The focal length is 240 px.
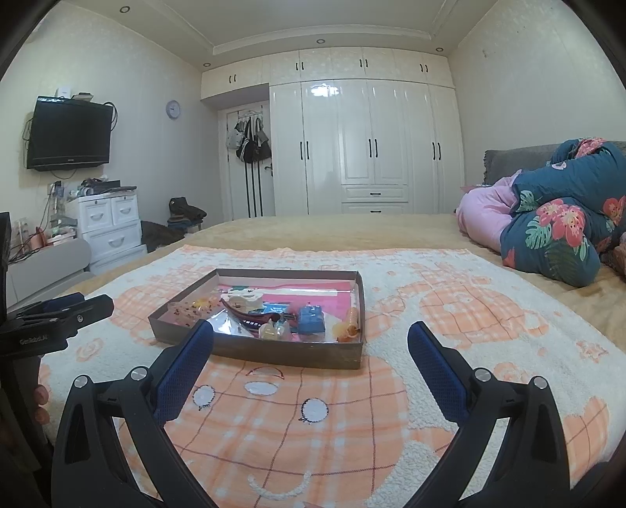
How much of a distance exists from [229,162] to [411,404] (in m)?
3.68

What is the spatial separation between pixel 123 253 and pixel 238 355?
1.55m

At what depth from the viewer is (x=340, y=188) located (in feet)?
8.78

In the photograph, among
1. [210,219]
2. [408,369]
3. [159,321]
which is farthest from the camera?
[210,219]

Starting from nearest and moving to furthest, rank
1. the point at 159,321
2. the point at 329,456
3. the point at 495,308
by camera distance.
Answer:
the point at 329,456, the point at 159,321, the point at 495,308

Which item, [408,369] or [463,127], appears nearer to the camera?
[408,369]

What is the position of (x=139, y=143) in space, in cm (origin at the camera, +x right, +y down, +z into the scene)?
(-161.7, -107.7, 164.9)

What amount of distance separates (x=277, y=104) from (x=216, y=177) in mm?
1410

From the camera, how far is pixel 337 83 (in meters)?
2.31

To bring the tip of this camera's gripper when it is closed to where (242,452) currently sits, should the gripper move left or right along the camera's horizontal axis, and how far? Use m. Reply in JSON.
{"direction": "left", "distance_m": 0.055}

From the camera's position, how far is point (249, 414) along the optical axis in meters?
0.18

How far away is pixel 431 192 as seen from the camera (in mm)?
2524

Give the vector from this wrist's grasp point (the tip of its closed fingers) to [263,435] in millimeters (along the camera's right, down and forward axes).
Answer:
(-40, 114, 29)

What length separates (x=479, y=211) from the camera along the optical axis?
72.0cm

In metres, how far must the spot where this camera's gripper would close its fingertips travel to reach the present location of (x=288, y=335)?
0.15

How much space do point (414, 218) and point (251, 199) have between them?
2527 mm

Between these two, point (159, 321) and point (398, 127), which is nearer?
point (159, 321)

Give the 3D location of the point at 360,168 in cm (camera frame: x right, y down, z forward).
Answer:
(56.9, -101.9, 258.3)

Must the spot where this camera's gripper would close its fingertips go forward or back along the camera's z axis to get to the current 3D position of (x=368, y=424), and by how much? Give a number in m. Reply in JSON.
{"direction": "forward", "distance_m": 0.036}

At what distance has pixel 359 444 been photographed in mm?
144

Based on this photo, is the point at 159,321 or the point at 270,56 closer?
the point at 159,321

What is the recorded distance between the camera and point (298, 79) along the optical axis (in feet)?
7.65

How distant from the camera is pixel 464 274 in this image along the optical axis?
472 mm

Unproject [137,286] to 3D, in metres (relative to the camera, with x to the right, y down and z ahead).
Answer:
(-0.426, 0.072, 0.479)

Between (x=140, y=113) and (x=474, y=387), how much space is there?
2673 millimetres

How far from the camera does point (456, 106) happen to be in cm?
215.7

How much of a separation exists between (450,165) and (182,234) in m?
2.96
